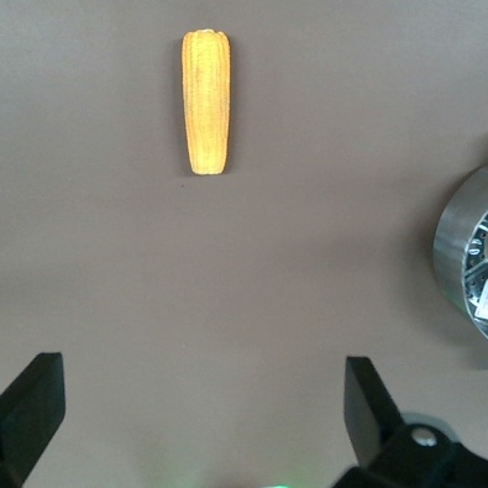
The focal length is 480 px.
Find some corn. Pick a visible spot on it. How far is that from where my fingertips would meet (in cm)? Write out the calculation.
Where the fingertips would meet: at (208, 367), depth ≈ 16.4 cm
Corn: at (205, 48), depth ≈ 49.5 cm
Forward = object depth - fingertip depth = 49.5 - 16.4 = 33.1 cm
Right of the fingertips ≈ -2.5 cm
Down from the fingertips ≈ -21.0 cm
Straight-line distance = √(forward² + right² + down²) = √(33.1² + (-2.5)² + (-21.0)²) = 39.3 cm
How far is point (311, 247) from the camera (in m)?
0.595
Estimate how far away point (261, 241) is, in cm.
59.0
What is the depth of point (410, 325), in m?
0.626
